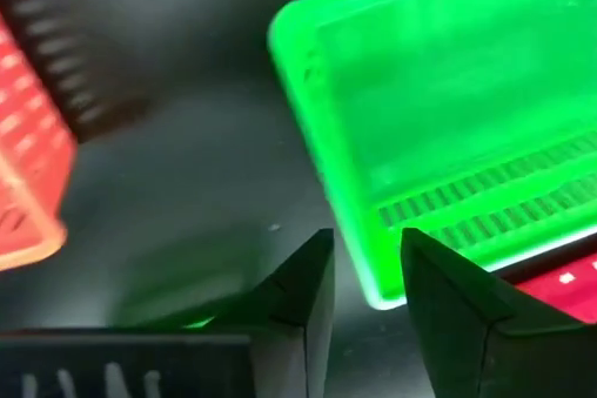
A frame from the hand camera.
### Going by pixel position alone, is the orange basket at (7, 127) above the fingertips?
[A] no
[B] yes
[B] yes

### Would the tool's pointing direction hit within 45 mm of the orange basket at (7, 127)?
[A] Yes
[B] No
[B] No

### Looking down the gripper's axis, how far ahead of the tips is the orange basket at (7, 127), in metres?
0.013 m

